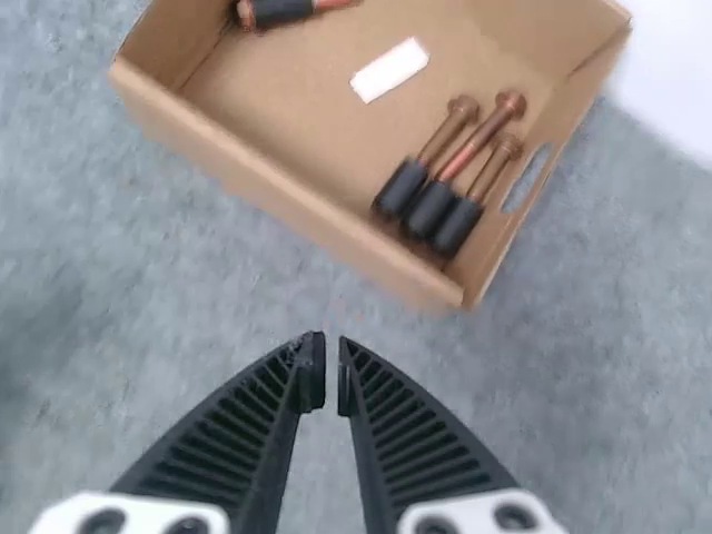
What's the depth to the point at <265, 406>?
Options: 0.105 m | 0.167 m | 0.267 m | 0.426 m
0.105 m
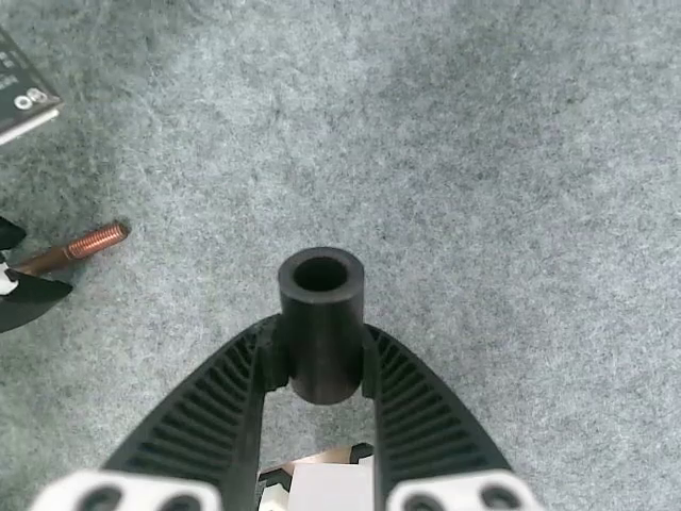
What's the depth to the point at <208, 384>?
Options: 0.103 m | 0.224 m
0.103 m
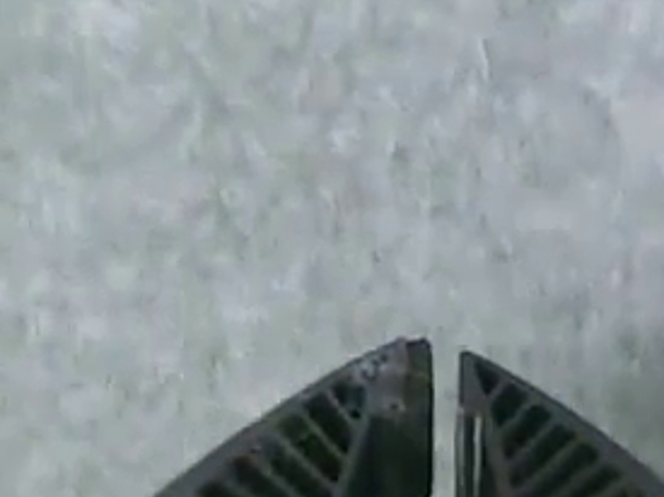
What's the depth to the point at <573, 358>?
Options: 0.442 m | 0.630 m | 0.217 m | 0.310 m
0.217 m
